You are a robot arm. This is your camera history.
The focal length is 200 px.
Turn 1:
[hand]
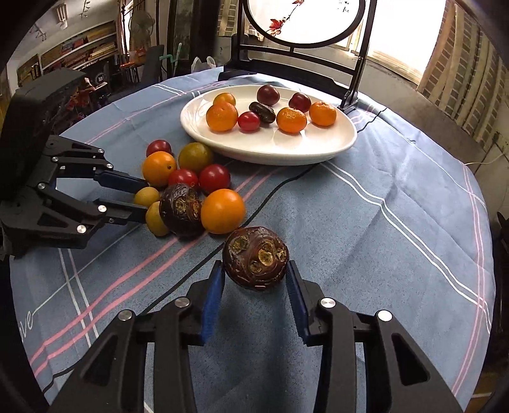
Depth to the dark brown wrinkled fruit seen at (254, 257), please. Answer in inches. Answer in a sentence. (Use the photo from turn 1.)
Looking through the camera, the dark brown wrinkled fruit seen at (254, 257) is about 4.5 inches away.
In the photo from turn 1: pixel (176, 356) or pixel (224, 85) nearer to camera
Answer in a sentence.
Of pixel (224, 85) and pixel (176, 356), the one nearer the lens is pixel (176, 356).
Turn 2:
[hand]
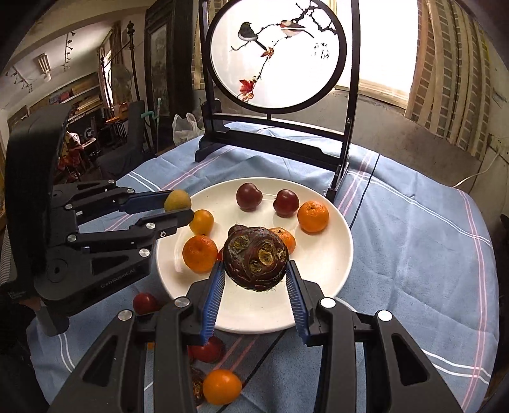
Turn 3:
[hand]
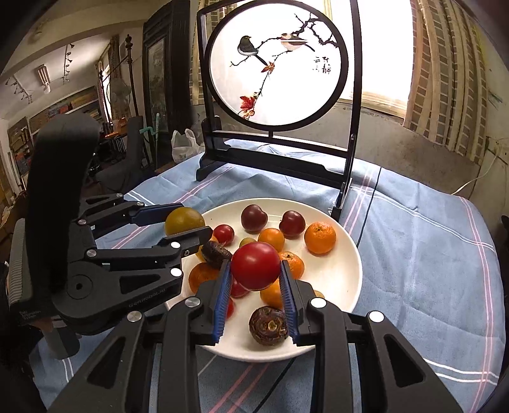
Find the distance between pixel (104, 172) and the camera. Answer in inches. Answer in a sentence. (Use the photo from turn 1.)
Seen from the camera, pixel (104, 172) lies at a depth of 5.6 inches.
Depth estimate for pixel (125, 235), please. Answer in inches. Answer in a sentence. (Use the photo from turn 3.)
The distance between the lens and pixel (125, 235) is 12.7 inches.
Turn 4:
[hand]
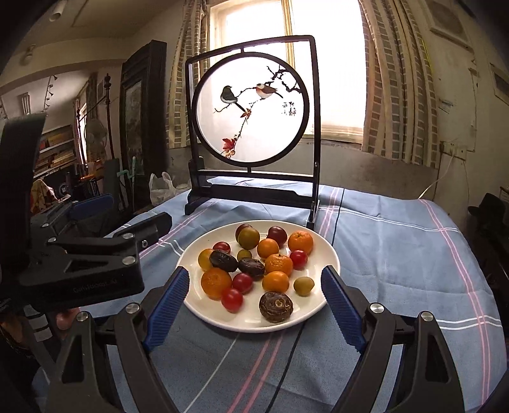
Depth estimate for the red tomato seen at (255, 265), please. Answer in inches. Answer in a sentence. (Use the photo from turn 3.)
From the lens, the red tomato seen at (255, 265) is about 4.2 inches away.
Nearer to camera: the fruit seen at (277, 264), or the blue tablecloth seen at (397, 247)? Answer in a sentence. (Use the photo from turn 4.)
Comparing the fruit seen at (277, 264) with the blue tablecloth seen at (397, 247), the nearer to the camera is the fruit.
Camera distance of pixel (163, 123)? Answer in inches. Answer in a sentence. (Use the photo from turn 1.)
The image puts pixel (163, 123) at a depth of 10.9 inches.
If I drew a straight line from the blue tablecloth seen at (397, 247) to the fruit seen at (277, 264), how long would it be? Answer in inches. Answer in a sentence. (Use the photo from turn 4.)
Measured point to point, the blue tablecloth seen at (397, 247) and the fruit seen at (277, 264) are 10.9 inches apart.
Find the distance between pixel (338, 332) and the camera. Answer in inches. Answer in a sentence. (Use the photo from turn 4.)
The distance between the lens and pixel (338, 332) is 7.9 inches.
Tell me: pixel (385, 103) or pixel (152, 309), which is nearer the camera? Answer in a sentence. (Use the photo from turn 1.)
From the camera's viewpoint, the closer of pixel (385, 103) and pixel (152, 309) is pixel (152, 309).
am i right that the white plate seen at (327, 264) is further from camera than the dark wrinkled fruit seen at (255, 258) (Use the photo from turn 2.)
Yes.
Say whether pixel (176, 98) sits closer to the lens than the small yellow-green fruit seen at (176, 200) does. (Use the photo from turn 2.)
No.
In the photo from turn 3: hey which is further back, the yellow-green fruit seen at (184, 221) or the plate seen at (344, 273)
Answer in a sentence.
Between the yellow-green fruit seen at (184, 221) and the plate seen at (344, 273), the object deeper in the scene is the plate.
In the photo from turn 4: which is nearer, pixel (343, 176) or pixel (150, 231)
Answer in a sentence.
Comparing pixel (343, 176) with pixel (150, 231), the nearer to the camera is pixel (150, 231).
